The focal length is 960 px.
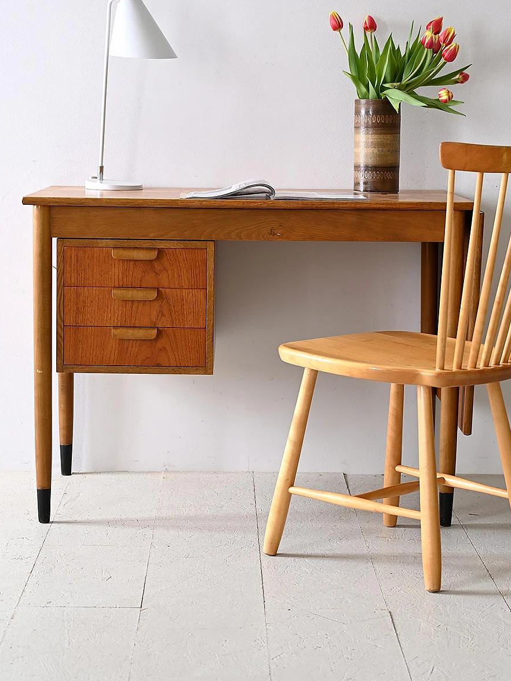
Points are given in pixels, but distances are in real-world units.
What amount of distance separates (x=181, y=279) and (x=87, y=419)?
0.67m

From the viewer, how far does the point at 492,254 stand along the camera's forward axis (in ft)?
6.03

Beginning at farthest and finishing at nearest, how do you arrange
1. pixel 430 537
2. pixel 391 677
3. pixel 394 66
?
1. pixel 394 66
2. pixel 430 537
3. pixel 391 677

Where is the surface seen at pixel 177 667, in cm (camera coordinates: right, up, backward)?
(-13, -55, -163)

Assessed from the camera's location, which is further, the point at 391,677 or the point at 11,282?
the point at 11,282

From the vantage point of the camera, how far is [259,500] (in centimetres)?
247

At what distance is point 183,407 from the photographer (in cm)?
268

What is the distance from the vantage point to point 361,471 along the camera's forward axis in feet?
8.89

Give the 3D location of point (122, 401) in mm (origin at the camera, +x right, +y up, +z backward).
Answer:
(-370, -169, -2680)

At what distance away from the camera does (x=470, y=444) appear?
271 cm

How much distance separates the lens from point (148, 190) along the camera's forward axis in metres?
2.45

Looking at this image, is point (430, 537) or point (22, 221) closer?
point (430, 537)

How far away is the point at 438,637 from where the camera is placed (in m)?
1.75

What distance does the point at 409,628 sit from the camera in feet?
5.85

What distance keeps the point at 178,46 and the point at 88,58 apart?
0.24 meters

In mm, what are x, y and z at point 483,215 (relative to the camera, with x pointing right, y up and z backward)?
(602, 330, -2508)

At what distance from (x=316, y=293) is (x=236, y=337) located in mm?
254

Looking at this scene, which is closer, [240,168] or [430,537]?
[430,537]

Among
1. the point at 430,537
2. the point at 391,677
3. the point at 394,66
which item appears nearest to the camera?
the point at 391,677

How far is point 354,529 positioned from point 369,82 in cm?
110

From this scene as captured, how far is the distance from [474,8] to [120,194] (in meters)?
1.08

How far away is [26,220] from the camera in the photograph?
2.59 meters

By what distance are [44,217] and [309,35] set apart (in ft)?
2.94
